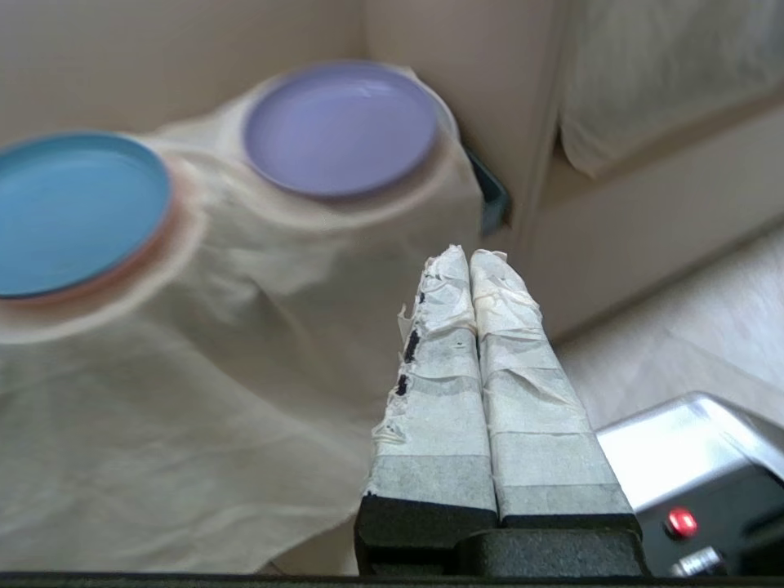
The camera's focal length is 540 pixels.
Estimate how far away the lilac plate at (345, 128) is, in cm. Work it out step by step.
True size ≈ 19.4 cm
Edges: (245, 149), (434, 111)
Apparent size = sqrt((434 - 245)^2 + (149 - 111)^2) = 193 px
Distance from the camera = focal length * true size / apparent size = 540 * 19.4 / 193 = 54.3 cm
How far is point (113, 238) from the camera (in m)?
0.46
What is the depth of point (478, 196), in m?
0.52
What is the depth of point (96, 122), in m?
0.62
